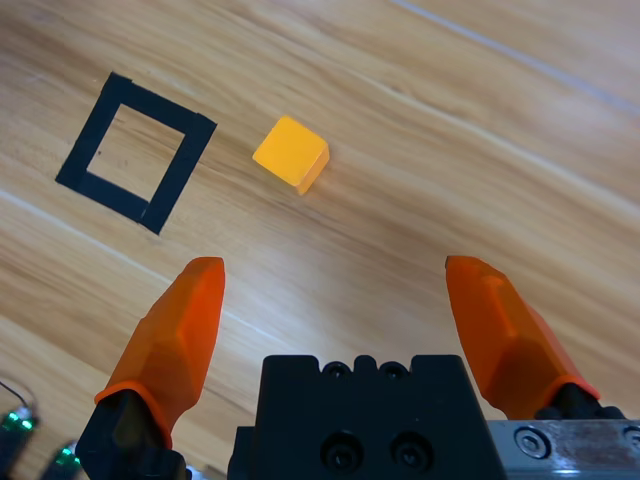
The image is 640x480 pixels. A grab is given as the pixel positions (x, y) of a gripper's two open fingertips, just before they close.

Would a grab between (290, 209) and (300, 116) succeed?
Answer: Yes

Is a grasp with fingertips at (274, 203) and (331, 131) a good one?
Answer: Yes

